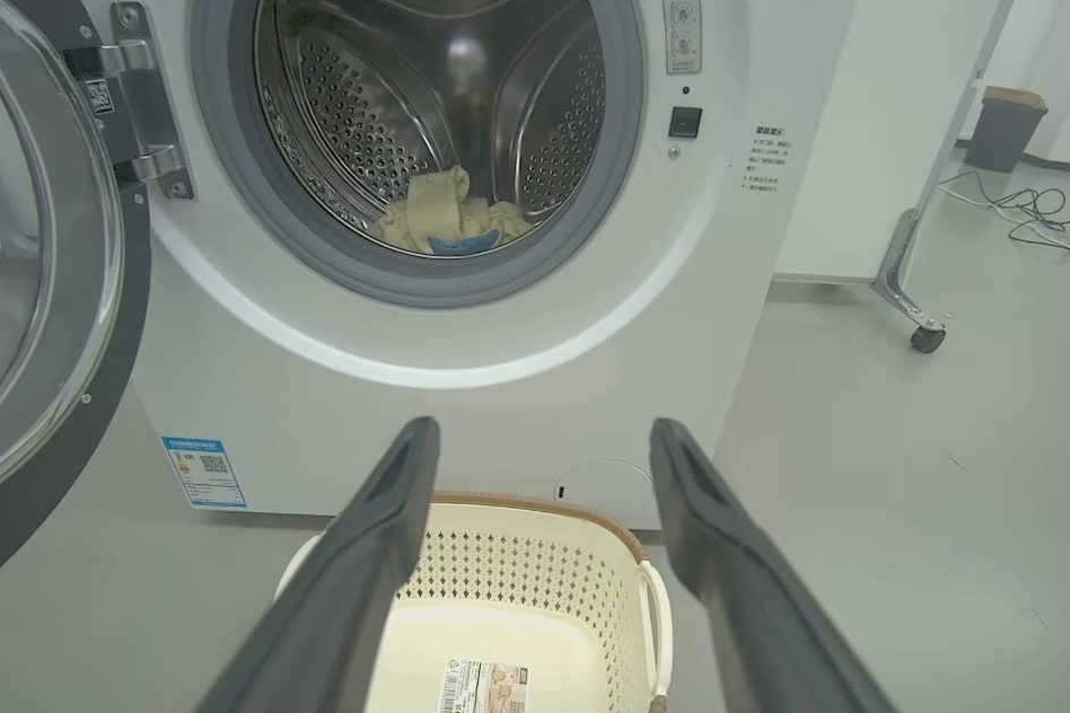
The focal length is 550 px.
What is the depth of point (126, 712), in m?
0.47
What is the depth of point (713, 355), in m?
0.50
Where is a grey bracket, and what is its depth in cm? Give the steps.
Location: (129, 59)
Edges: (114, 4), (157, 183)
Span in pixels = √((157 - 114)² + (183 - 4)²) = 184 px
True span ≈ 11.9 cm
Distance from the camera = focal length × true span / span in pixels = 550 × 11.9 / 184 = 35.6 cm
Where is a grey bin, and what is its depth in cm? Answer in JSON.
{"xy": [1011, 113], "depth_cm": 259.9}
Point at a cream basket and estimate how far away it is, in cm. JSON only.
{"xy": [535, 592], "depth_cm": 56.1}
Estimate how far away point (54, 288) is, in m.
0.32
